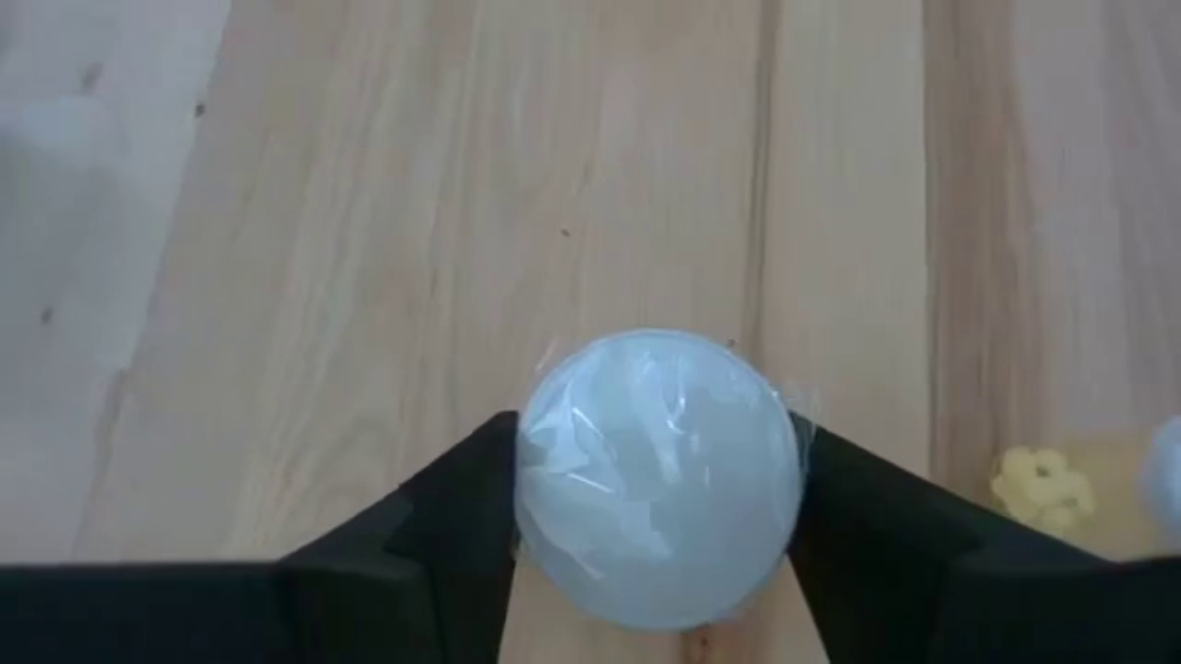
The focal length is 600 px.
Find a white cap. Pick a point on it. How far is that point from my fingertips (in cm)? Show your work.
Where the fingertips would meet: pixel (650, 442), depth ≈ 11.0 cm
White cap: pixel (657, 469), depth ≈ 8.6 cm
Forward = object depth - fingertip depth = 8.6 - 11.0 = -2.4 cm
Right of the fingertips ≈ -0.1 cm
Down from the fingertips ≈ 0.0 cm
Distance = √(forward² + right² + down²) = √((-2.4)² + (-0.1)² + 0.0²) = 2.4 cm
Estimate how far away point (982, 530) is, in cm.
6.3
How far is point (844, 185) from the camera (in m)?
0.169
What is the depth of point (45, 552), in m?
0.177
